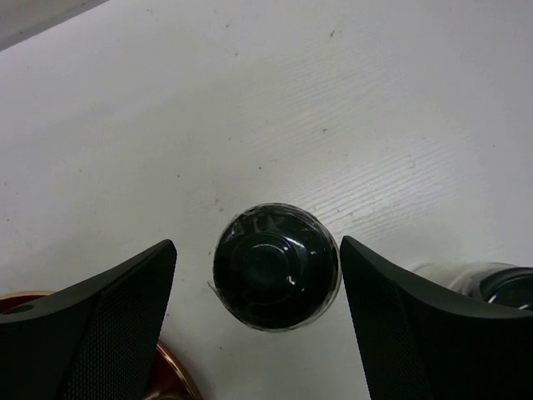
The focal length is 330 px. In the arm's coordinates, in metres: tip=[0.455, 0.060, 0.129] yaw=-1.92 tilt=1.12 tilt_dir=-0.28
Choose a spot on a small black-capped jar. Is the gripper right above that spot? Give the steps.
Small black-capped jar: at (276, 270)
Going straight down, the gripper lands at: (257, 245)
Offset right in the image ≈ 0.010 m
Offset up in the image ≈ -0.012 m
Image right, in the arm's axes = (cos(yaw), sin(yaw)) = (cos(-1.92), sin(-1.92)) = (-0.342, -0.940)
Image up, in the arm's axes = (-sin(yaw), cos(yaw)) = (0.940, -0.342)
Move = offset right * image right + offset up * image up = 0.010 * (-0.342, -0.940) + (-0.012) * (0.940, -0.342) = (-0.015, -0.005) m
Goal = tip + move = (0.455, 0.060) + (-0.015, -0.005) = (0.440, 0.055) m
Length of the move = sqrt((-0.015)^2 + (-0.005)^2) = 0.016 m
Lined up (within 0.02 m)? 0.016 < 0.02, so yes
